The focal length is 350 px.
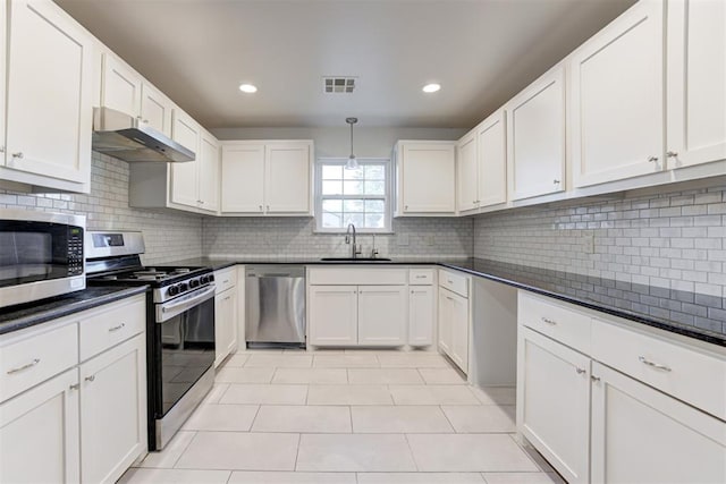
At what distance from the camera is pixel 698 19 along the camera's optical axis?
1252 mm

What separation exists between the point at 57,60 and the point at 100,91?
1.28 feet

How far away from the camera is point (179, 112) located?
289 cm

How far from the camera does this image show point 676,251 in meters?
1.71

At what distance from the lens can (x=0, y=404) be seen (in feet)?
3.44

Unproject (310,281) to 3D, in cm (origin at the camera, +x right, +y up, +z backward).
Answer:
(-54, -41, -355)

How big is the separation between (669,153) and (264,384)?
2852mm

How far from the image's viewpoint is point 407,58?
2557 millimetres

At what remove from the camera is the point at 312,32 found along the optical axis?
7.36 ft

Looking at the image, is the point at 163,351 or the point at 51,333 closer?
the point at 51,333

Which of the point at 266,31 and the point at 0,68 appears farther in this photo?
the point at 266,31

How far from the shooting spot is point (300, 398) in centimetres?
254

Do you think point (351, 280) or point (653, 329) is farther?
point (351, 280)

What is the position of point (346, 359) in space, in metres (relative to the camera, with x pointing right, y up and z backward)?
(-0.16, -1.14, -3.35)

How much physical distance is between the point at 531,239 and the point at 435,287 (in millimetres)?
1056

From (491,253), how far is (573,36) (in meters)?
2.12

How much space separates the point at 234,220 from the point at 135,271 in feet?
5.74

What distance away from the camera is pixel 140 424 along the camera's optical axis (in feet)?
5.88

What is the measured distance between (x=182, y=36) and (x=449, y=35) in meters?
1.76

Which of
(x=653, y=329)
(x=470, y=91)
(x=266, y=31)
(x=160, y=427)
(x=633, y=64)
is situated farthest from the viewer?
(x=470, y=91)

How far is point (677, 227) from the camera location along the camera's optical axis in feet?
5.59

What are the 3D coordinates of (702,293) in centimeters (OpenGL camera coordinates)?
(156, -23, -159)

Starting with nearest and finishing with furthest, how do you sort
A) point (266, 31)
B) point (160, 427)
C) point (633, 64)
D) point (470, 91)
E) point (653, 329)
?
point (653, 329) < point (633, 64) < point (160, 427) < point (266, 31) < point (470, 91)
